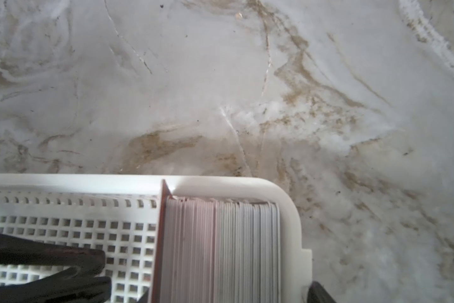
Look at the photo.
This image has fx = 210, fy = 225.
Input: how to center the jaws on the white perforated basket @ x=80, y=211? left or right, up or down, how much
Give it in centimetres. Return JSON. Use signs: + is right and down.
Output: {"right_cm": -10.7, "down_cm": -0.1}
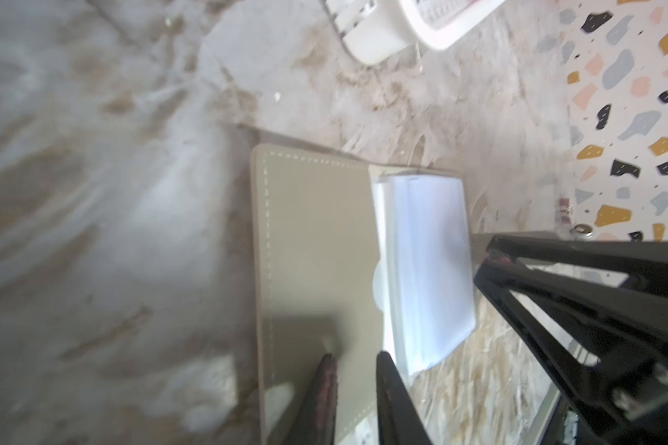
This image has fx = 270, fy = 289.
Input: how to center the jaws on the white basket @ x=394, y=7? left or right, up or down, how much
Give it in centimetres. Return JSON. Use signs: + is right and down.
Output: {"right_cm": 1.3, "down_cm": -10.6}
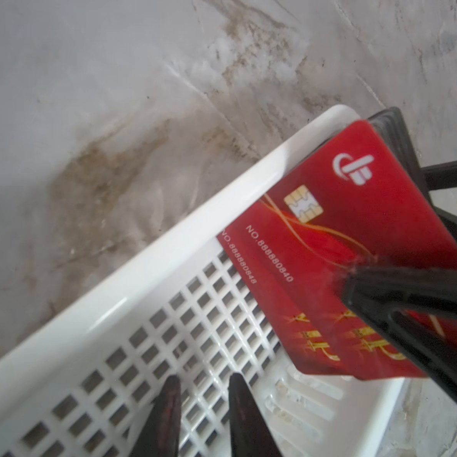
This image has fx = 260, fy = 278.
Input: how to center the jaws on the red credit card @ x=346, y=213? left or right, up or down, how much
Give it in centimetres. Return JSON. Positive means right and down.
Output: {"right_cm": 4.1, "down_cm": -6.1}
